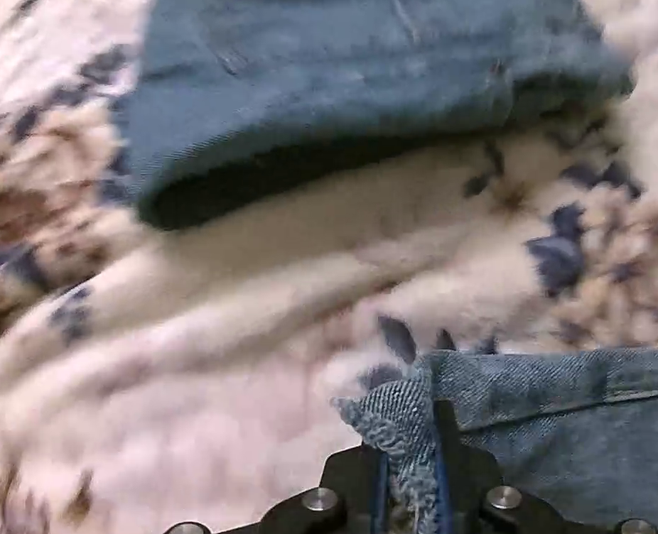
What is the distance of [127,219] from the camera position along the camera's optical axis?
24.4 centimetres

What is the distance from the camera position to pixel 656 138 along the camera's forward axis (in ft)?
0.867

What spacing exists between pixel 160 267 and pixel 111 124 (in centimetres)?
13.4

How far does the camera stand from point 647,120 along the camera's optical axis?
272 millimetres

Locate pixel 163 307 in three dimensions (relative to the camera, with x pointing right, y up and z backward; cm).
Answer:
(-9.1, -2.0, -22.6)

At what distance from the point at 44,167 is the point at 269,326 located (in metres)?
0.225

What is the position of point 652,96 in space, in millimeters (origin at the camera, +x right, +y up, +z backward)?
(270, 156, -281)

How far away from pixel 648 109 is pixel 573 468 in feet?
1.025

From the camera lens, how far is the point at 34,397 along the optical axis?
21.2cm

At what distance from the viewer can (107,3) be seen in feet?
1.095

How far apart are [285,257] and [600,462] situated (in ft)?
0.582

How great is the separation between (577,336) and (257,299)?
172 millimetres

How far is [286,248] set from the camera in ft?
0.765

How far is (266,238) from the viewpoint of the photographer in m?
0.233

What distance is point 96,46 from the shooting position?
0.313 metres

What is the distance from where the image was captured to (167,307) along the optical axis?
22.6 cm

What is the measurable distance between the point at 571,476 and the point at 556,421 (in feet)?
0.076

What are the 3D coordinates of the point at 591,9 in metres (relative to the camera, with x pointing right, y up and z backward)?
(0.239, 0.260, -0.315)
